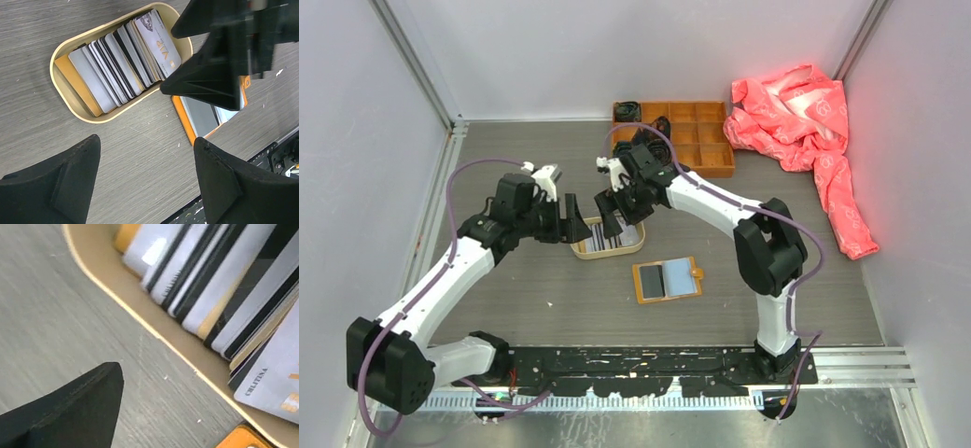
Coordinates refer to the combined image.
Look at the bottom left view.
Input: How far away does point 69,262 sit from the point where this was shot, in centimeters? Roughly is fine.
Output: Roughly 27 cm.
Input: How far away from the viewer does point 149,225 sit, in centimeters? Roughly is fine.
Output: The camera is 21 cm from point 149,225.
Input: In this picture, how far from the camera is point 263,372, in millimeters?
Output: 177 mm.
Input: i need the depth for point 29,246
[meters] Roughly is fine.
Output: Its depth is about 0.29 m.
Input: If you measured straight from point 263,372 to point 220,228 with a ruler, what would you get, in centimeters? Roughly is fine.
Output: approx 7 cm
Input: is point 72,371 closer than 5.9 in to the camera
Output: Nope
